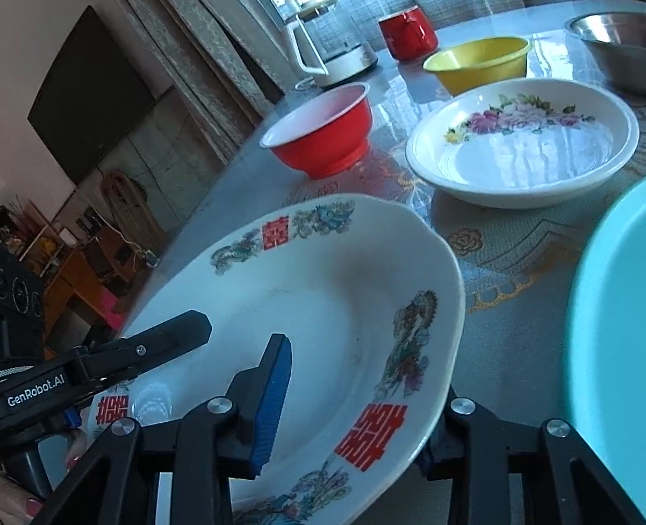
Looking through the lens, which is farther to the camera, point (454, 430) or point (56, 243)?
point (56, 243)

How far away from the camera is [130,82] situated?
1.141m

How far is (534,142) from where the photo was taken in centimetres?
17.7

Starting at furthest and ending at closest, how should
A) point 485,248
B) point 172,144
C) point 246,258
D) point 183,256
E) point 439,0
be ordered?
point 172,144, point 439,0, point 183,256, point 246,258, point 485,248

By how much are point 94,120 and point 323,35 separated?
1428 millimetres

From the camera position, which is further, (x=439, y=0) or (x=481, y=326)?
(x=439, y=0)

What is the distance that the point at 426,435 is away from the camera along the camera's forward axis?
0.070 metres

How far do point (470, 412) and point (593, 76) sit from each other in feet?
1.092

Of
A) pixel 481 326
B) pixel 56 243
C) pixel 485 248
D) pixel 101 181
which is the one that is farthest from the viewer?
pixel 56 243

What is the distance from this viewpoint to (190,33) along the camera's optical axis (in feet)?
2.739

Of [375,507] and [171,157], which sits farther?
[171,157]

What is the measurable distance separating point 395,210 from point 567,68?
296 mm

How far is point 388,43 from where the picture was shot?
1.577 feet

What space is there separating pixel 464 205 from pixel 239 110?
3.800 ft

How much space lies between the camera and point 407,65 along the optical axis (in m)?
0.461

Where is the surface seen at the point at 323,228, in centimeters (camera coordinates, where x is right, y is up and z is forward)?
(0.0, 1.8, 17.6)

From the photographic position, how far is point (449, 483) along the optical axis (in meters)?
0.090

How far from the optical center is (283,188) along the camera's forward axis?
0.333 m

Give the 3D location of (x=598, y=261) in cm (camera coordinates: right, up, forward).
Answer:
(10.7, 0.0, 9.6)

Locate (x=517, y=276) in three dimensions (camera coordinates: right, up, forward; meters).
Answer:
(0.088, -0.007, 0.131)

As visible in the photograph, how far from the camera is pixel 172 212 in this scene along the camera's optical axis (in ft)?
5.518

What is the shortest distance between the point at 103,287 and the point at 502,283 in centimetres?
274.0

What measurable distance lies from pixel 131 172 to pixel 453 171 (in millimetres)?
1815
